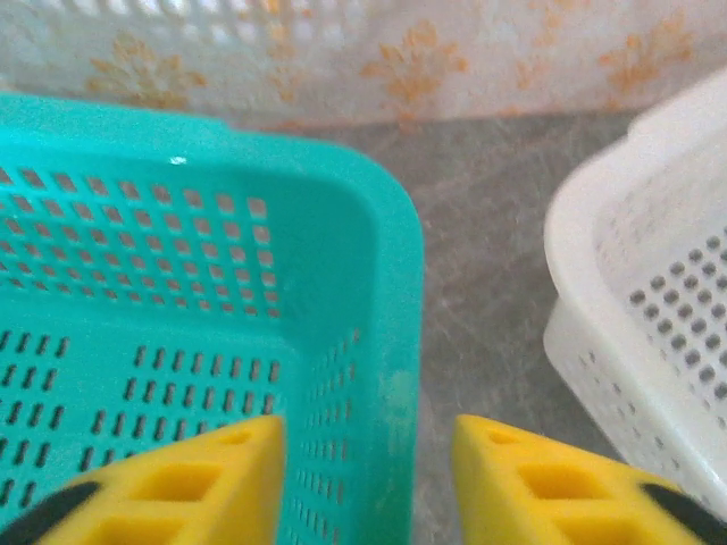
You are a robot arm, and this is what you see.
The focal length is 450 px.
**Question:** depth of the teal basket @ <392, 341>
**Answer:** Roughly 4.5 inches

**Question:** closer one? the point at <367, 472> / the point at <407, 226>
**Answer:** The point at <367, 472>

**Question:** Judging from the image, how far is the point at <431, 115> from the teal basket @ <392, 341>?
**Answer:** Roughly 7.7 inches

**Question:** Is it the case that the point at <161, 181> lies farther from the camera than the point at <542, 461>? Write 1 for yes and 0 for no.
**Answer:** 1

